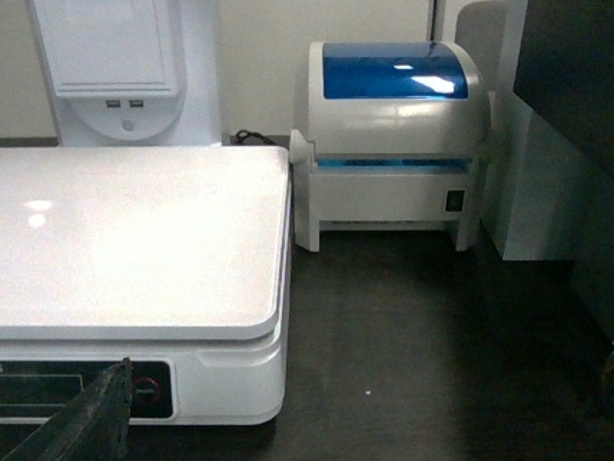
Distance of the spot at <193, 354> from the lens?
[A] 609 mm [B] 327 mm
[B] 327 mm

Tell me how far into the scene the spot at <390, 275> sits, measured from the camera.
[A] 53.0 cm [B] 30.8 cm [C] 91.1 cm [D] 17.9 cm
[A] 53.0 cm

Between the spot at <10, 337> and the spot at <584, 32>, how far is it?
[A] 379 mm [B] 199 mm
[A] 379 mm

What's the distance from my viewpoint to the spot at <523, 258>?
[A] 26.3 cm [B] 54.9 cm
[B] 54.9 cm

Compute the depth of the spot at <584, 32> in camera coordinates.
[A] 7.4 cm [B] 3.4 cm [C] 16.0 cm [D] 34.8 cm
[D] 34.8 cm

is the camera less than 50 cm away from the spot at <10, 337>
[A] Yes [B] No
[A] Yes

